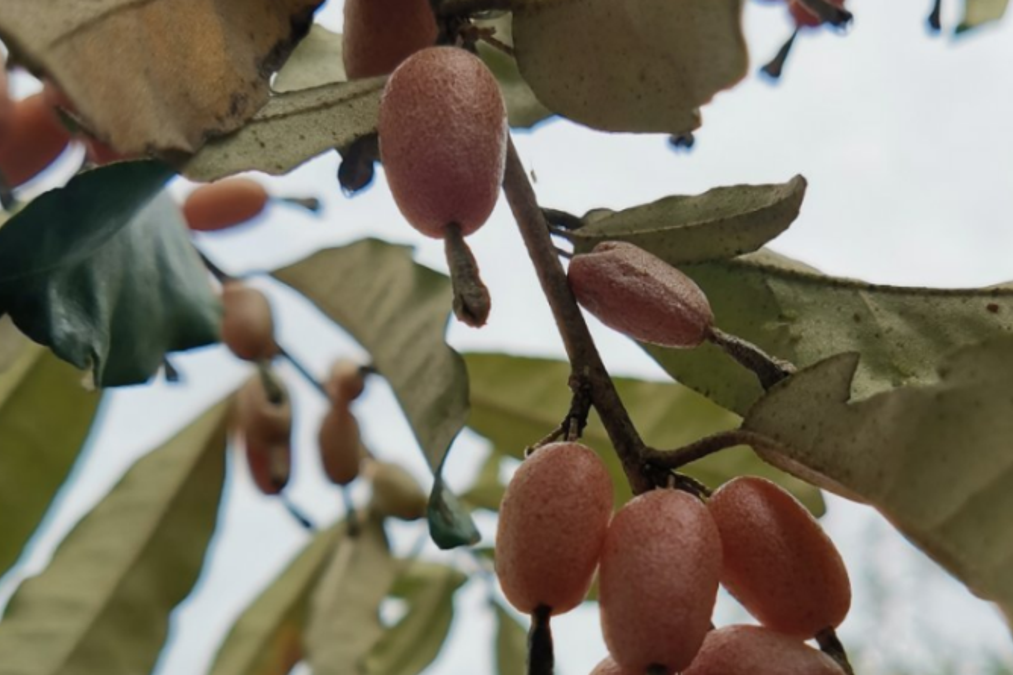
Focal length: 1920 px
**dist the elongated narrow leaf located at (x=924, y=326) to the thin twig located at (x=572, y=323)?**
around 0.036 meters

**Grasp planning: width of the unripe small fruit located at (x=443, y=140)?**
around 0.011 meters

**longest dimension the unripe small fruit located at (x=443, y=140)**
around 0.016 meters

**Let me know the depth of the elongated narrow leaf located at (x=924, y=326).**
around 0.185 meters

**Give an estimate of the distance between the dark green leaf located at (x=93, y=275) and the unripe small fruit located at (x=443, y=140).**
around 0.044 meters

